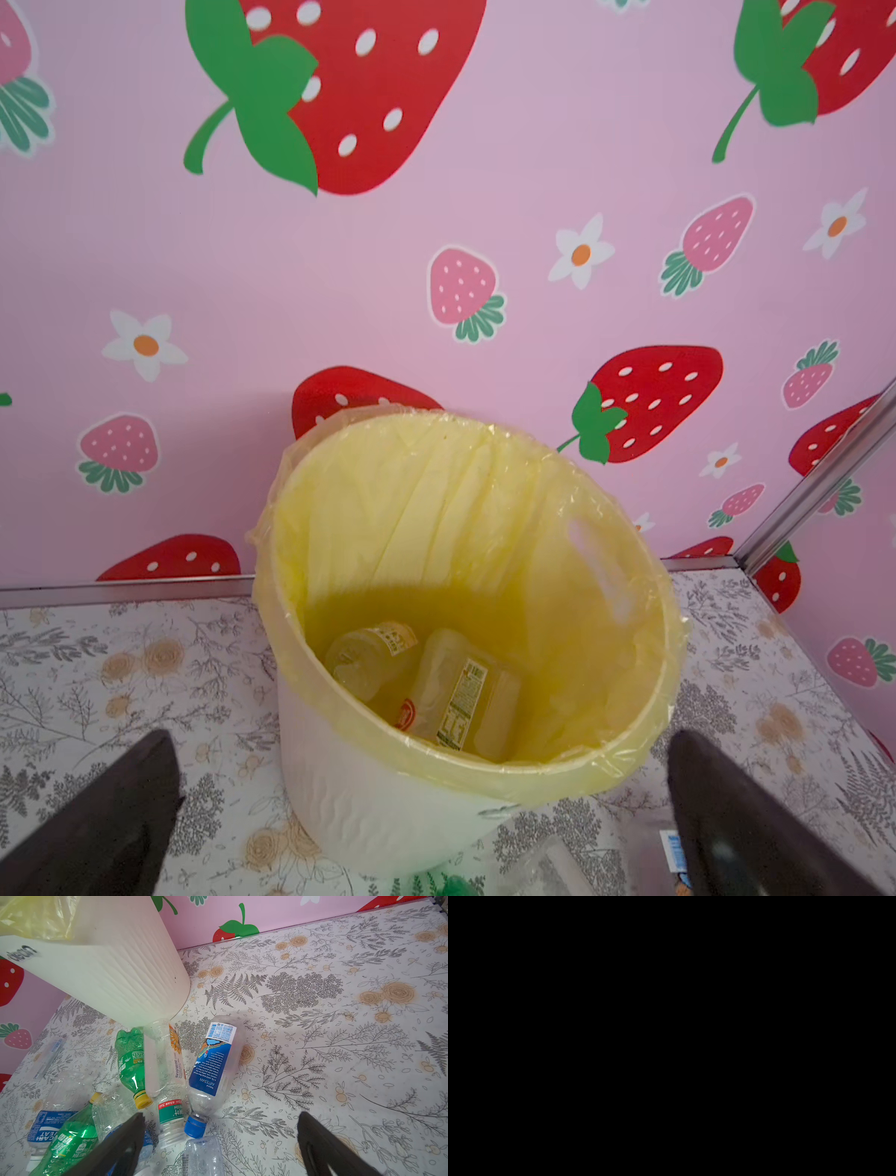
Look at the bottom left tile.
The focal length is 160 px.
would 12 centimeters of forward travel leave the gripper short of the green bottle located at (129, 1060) yes
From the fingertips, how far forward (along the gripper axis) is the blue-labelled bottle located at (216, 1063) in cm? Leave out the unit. 13.0
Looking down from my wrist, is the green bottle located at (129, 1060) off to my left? yes
